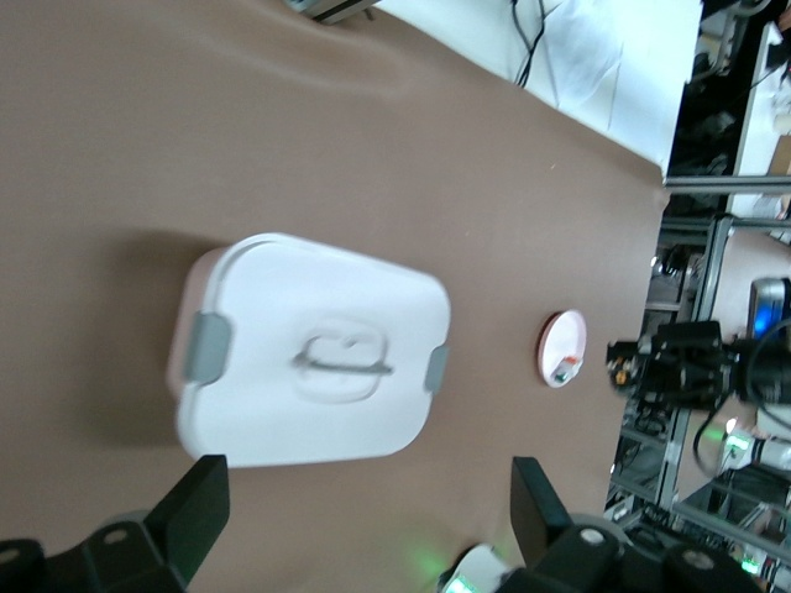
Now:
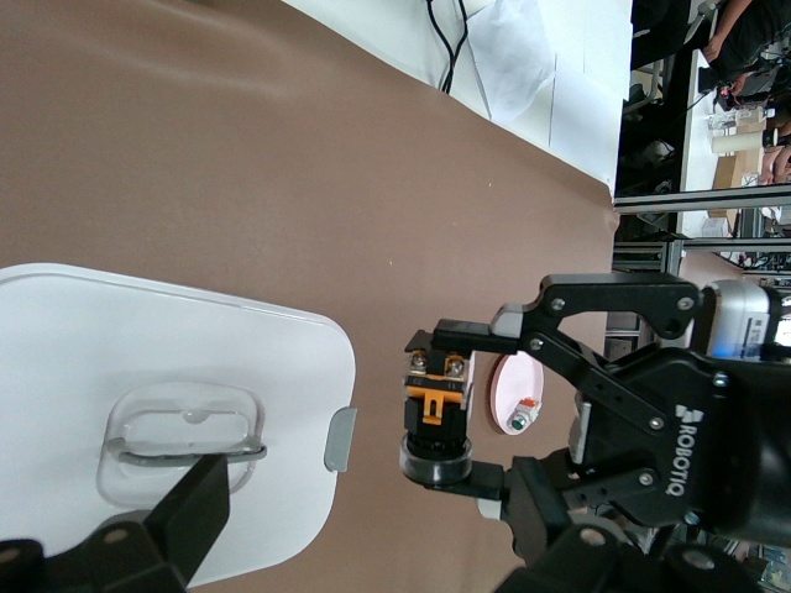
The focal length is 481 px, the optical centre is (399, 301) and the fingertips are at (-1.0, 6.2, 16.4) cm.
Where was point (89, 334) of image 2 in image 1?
[293, 282]
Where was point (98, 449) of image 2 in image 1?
[294, 358]
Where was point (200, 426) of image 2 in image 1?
[350, 350]
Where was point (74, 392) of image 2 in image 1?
[284, 320]
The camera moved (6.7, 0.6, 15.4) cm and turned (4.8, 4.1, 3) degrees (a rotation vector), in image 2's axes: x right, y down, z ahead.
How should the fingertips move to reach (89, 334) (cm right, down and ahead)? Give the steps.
Match in image 1: (293, 282)
Lens distortion: small
With the camera's turn undone = (293, 282) rotated by (-4.8, -4.1, -3) degrees = (256, 329)
Parallax in x = 256 - 89 = 167 px
Pixels from centre = 256 - 399 = -143 px
Depth = (focal length × move right - pixels from centre × move ahead) / parallax = (481 × 6.7 - (-143) × 15.4) / 167 = (3222.7 - (-2202.2)) / 167 = 5424.9 / 167 = 32.5 cm
Right of the camera ≈ -21.2 cm
Down from the camera ≈ 2.2 cm
Offset = (right, down, depth) - fingertips = (-21.2, 2.2, 32.5) - (-1.0, 6.2, 16.4) = (-20.2, -4.0, 16.1) cm
Between the fingers? no
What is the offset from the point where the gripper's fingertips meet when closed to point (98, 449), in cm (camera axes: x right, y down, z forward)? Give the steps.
Match in image 1: (294, 358)
Lens distortion: small
With the camera's turn undone = (294, 358) rotated by (-4.8, -4.1, -3) degrees = (260, 407)
Parallax in x = 260 - 98 = 162 px
Pixels from centre = 260 - 399 = -139 px
Depth = (focal length × move right - pixels from centre × move ahead) / parallax = (481 × 6.7 - (-139) × 15.4) / 162 = (3222.7 - (-2140.6)) / 162 = 5363.3 / 162 = 33.1 cm
Right of the camera ≈ -21.0 cm
Down from the camera ≈ 10.3 cm
Offset = (right, down, depth) - fingertips = (-21.0, 10.3, 33.1) - (-1.0, 6.2, 16.4) = (-20.0, 4.1, 16.7) cm
Between the fingers? no
